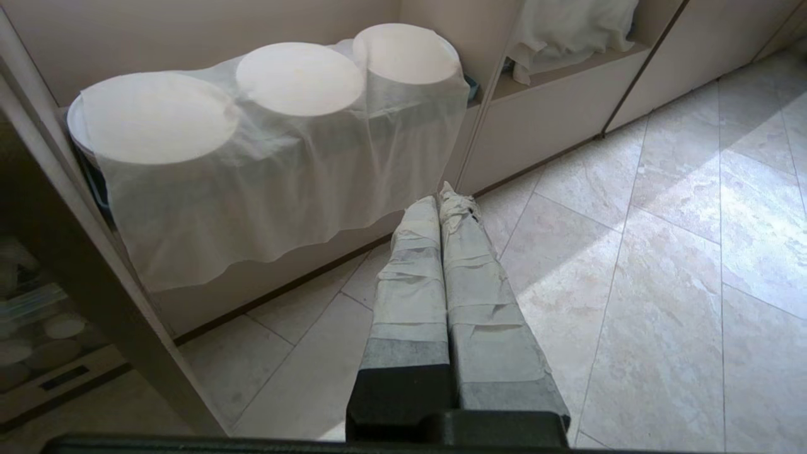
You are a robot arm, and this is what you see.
Estimate how far from the lens the thin white cloth at (252,158) is. About 0.708 metres.
In the real world, how wide is the thin white cloth at (252,158)? About 0.429 metres.
Camera-to-pale floor tiles at (662,252) range? About 1.411 metres.
What length does the thin white cloth at (252,158) have? About 0.746 metres.
